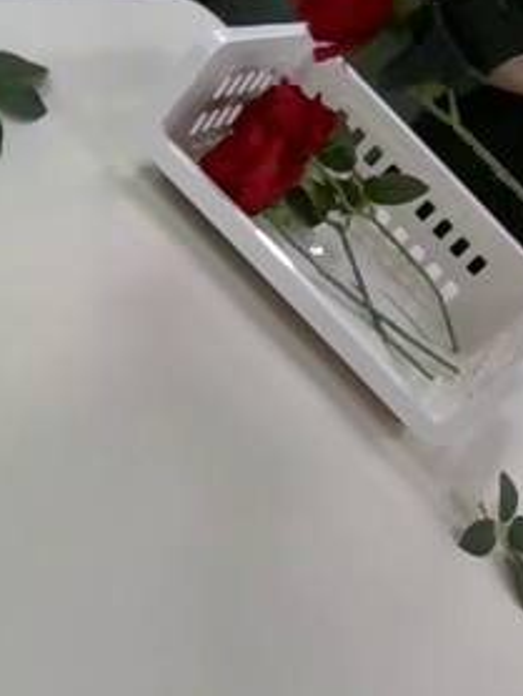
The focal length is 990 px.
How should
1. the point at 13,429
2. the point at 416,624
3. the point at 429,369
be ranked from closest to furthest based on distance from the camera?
the point at 13,429
the point at 416,624
the point at 429,369

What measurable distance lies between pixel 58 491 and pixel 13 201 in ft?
0.761

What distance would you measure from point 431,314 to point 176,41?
382mm

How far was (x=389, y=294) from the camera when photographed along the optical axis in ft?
3.117

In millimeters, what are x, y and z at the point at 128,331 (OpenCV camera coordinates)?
(-86, -10, 651)

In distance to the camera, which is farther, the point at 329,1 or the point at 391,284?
the point at 391,284

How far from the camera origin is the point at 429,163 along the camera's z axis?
0.965 m

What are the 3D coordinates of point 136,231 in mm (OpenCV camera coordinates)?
(-92, -85, 741)

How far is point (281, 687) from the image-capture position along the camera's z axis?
526mm

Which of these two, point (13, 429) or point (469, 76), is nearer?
point (13, 429)

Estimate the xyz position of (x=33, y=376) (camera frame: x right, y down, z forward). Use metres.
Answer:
(-0.129, 0.017, 0.566)

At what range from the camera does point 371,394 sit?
2.659ft

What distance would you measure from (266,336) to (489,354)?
0.845 ft

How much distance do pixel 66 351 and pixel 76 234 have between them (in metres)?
0.121

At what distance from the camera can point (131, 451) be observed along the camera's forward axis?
57.6 cm

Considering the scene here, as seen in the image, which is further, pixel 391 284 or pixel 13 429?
pixel 391 284

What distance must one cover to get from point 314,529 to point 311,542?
12 mm

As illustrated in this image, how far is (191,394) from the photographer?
652 millimetres

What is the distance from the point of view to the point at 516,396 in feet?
3.299

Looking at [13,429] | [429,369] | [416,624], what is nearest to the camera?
[13,429]

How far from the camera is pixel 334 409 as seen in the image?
29.67 inches

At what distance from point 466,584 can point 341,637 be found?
0.163 meters

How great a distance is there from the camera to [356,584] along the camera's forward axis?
0.627m
